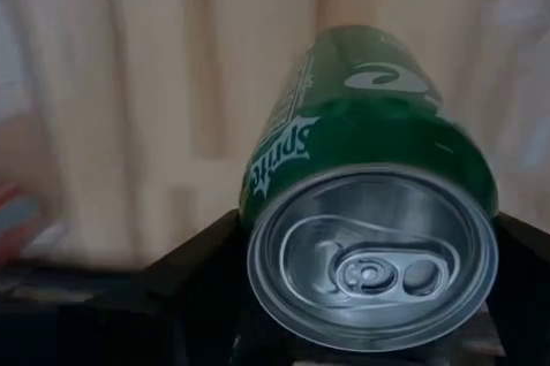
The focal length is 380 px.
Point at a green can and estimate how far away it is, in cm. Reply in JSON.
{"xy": [371, 170], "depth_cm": 7.7}
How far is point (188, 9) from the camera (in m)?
0.258
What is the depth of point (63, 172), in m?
0.318
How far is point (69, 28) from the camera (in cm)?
26.9
